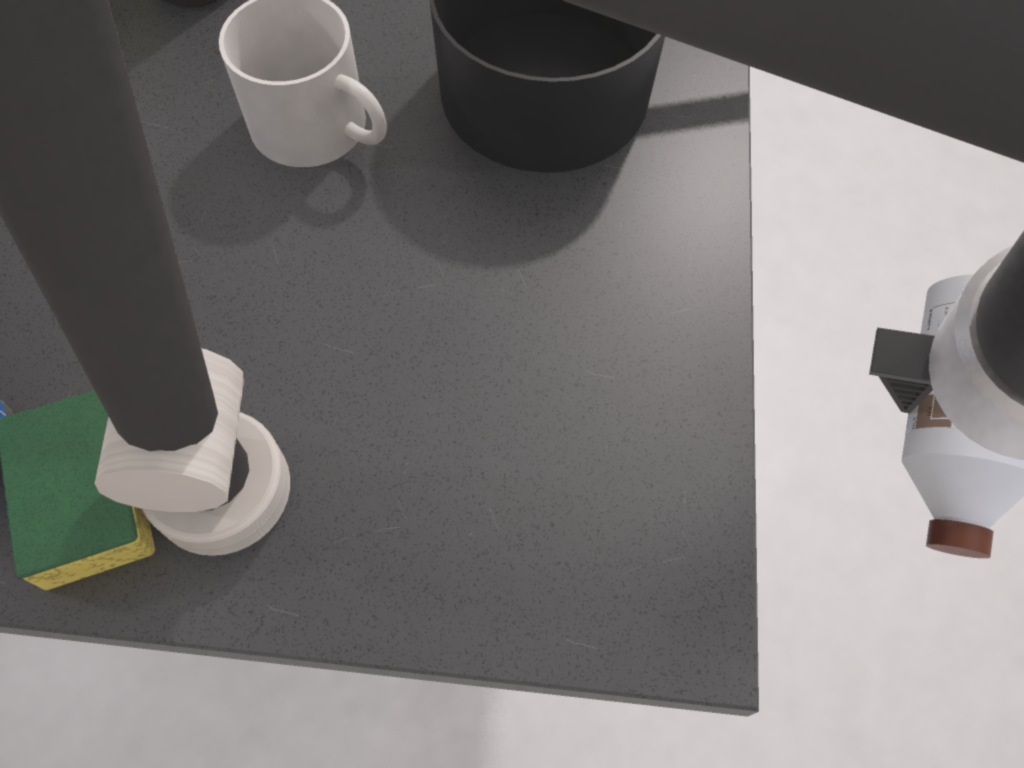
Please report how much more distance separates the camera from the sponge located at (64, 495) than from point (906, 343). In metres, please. 0.118 m
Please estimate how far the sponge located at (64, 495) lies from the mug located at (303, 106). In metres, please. 0.298 m
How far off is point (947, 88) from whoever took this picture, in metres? 0.180 m
